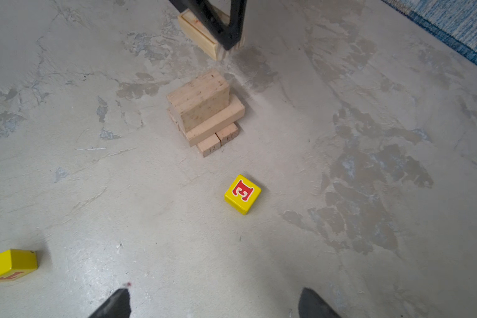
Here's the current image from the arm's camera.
Q1. is the yellow block at 11,264 left or right of the lettered yellow cube at 242,194 in this picture?
Options: right | left
A1. left

Q2. Considering only the image's vertical axis, to reach the yellow block at 11,264, which way does the lettered yellow cube at 242,194 need to move?
Options: up | down
A2. down

